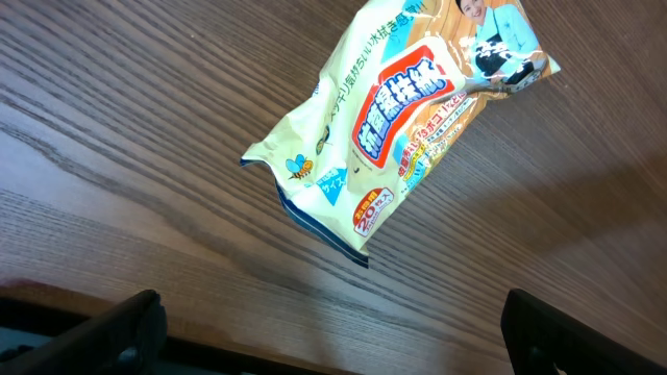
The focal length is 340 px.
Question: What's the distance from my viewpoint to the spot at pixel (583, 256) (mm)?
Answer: Maybe 384mm.

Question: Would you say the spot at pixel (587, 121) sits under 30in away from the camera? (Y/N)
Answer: Y

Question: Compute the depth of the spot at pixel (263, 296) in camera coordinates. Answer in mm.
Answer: I'd estimate 295mm.

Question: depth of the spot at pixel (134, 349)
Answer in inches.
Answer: The depth is 3in.

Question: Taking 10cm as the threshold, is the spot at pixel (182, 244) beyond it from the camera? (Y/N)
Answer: Y

